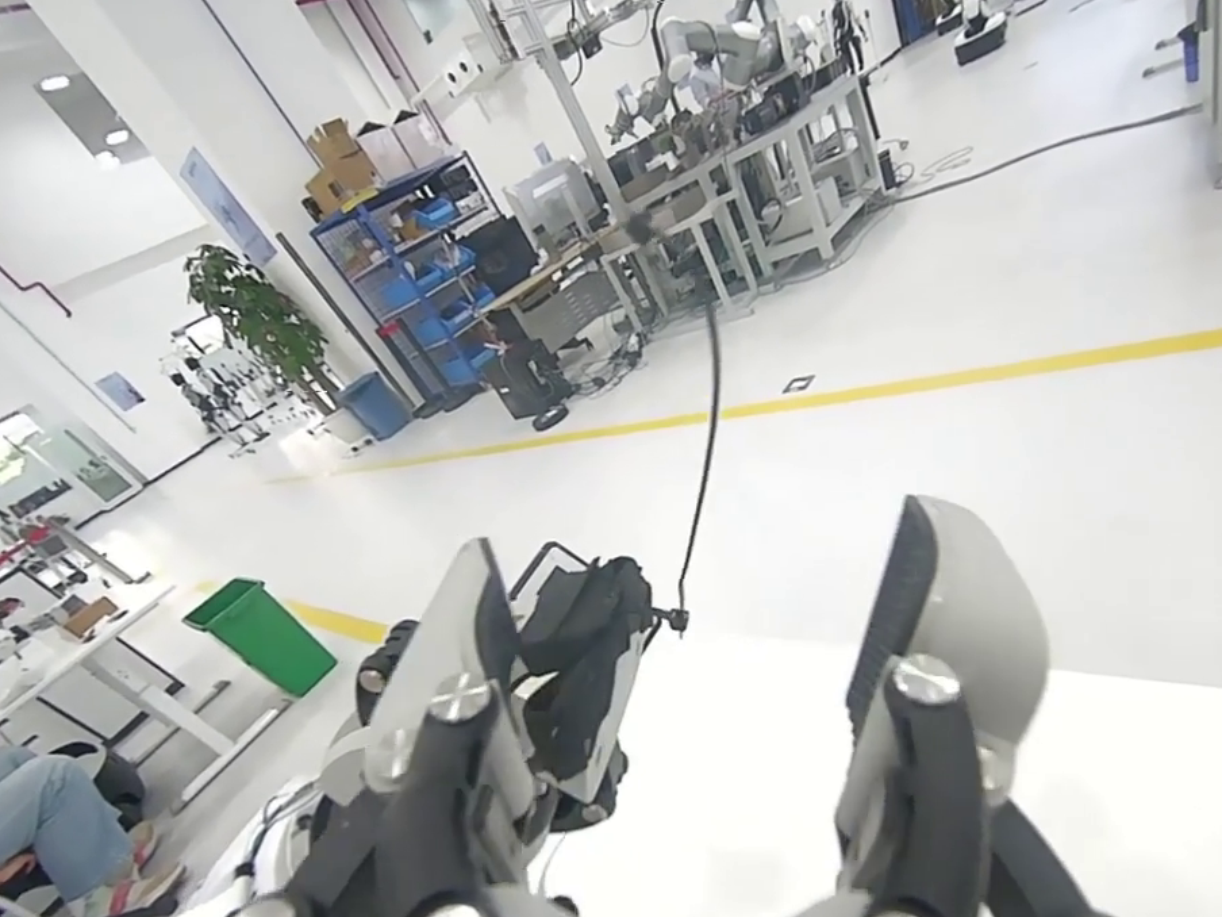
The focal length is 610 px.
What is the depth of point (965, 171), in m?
3.953
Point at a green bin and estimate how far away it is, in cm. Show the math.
Location: (242, 616)
Opposite edges: (215, 594), (310, 689)
Span in the image = √((310 − 215)² + (689 − 594)²) = 134 px
Real span ≈ 52.4 cm
Depth = focal length × real span ÷ span in the image = 610 × 52.4 ÷ 134 = 238.5 cm
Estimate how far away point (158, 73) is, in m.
4.246
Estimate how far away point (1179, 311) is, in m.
1.868
